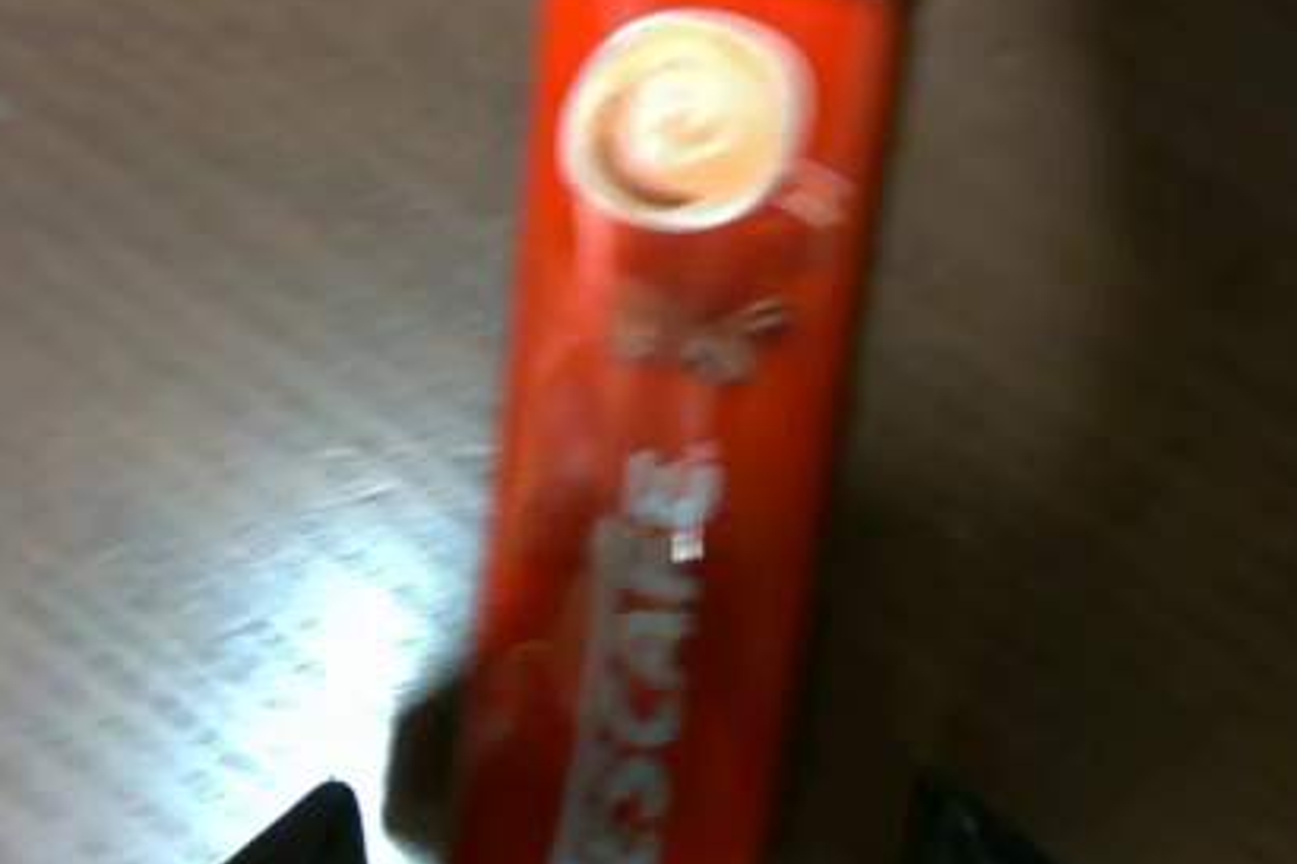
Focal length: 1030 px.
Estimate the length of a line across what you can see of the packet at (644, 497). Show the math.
True span ≈ 2.8 cm
Edge pixels: (499, 479), (822, 520)
Apparent span = √((822 - 499)² + (520 - 479)²) = 326 px
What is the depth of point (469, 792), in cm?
9.3
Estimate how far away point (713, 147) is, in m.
0.080
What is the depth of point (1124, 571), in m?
0.092
